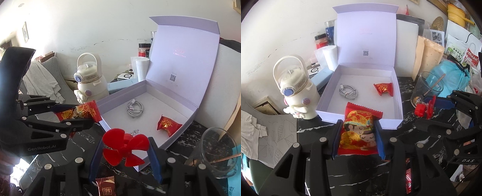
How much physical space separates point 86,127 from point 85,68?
0.210 meters

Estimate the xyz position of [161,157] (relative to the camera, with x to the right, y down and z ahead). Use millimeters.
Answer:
(33, 47, 74)

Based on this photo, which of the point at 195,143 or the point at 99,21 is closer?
the point at 195,143

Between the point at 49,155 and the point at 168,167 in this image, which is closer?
the point at 168,167

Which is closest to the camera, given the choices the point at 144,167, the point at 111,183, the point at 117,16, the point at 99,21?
the point at 111,183

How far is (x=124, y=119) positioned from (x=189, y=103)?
0.670 ft

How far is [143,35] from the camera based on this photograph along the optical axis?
480 mm

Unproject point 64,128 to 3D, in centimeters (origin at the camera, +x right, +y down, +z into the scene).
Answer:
(-6.7, 3.5, 11.5)

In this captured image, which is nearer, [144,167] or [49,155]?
[144,167]

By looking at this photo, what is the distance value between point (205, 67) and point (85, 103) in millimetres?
296

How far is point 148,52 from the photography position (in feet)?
1.295

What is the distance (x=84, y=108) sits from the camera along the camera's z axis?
165 millimetres

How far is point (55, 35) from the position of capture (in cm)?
78.7

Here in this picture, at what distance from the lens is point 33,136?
7.8 cm

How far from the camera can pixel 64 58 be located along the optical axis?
906mm

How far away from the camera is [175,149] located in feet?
0.727

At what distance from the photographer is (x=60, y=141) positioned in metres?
0.093

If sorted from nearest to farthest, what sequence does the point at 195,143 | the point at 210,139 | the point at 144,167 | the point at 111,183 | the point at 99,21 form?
1. the point at 210,139
2. the point at 111,183
3. the point at 144,167
4. the point at 195,143
5. the point at 99,21

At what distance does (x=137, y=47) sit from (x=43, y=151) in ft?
1.918

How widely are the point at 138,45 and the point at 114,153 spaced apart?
19.87 inches

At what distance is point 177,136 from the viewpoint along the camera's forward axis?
23.7 cm

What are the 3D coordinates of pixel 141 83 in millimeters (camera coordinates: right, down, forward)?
(80, -56, 399)

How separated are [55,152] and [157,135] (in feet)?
0.988
